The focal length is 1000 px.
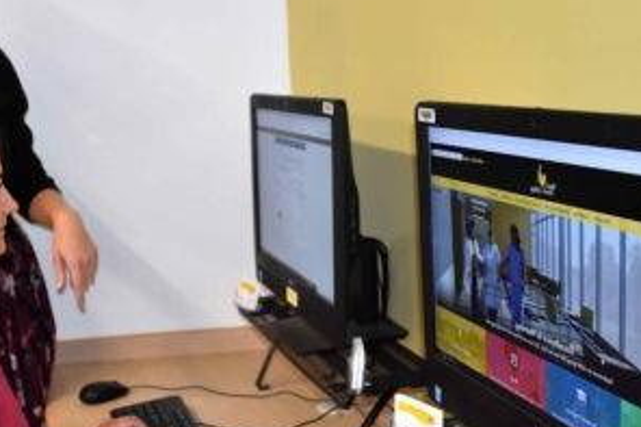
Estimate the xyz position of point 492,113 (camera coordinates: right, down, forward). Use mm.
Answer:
(184, -108, 1116)

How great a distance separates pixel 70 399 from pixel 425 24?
1.01 m

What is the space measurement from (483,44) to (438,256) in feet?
1.36

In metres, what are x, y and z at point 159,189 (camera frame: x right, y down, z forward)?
(-0.39, -0.06, 2.39)

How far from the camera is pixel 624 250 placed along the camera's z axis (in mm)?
943

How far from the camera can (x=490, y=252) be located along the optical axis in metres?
1.18

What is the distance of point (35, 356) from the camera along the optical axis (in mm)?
1907

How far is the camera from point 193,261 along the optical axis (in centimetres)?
243

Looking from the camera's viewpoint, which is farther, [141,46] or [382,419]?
[141,46]

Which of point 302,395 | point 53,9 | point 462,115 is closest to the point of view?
point 462,115

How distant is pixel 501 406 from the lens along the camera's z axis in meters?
1.19

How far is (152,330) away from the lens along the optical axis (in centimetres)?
240

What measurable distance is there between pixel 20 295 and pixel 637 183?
1321 mm

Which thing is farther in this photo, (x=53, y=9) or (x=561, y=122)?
(x=53, y=9)

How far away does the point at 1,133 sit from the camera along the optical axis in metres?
1.97

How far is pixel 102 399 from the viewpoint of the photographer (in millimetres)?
1944

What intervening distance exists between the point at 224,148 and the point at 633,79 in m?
1.32

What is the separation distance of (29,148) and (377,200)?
0.74 metres

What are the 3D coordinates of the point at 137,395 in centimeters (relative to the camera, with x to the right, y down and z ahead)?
(-37, 37, 199)

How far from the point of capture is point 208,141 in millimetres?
2403

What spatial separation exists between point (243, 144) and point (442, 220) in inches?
47.8

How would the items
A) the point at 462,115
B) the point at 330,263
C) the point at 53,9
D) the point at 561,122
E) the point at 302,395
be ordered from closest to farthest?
the point at 561,122
the point at 462,115
the point at 330,263
the point at 302,395
the point at 53,9
